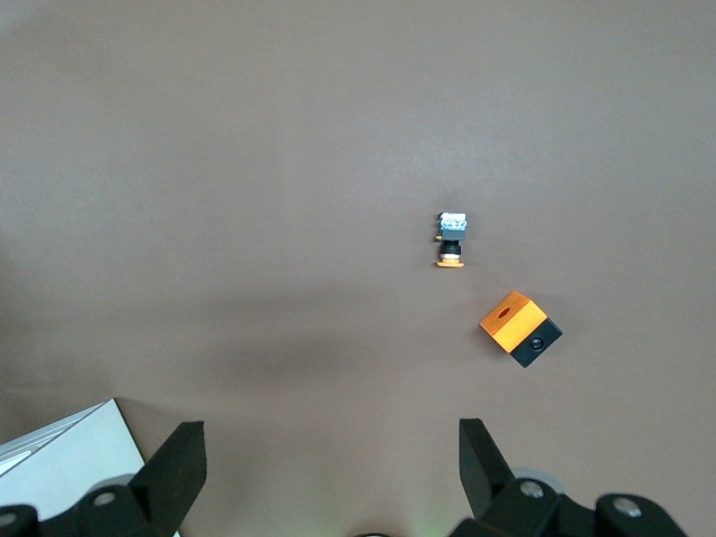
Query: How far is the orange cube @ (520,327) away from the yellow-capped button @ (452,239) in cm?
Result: Straight line: 15.0 centimeters.
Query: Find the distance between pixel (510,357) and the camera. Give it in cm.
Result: I'd say 66.1 centimeters.
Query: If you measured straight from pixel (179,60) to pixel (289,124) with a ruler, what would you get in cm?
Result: approx 18.1 centimeters
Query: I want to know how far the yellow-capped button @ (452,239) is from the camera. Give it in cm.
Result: Its depth is about 61.1 centimeters.
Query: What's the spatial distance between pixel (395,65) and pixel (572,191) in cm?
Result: Close to 31.2 centimeters.
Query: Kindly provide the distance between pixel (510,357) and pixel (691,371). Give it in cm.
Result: I get 27.8 centimeters.
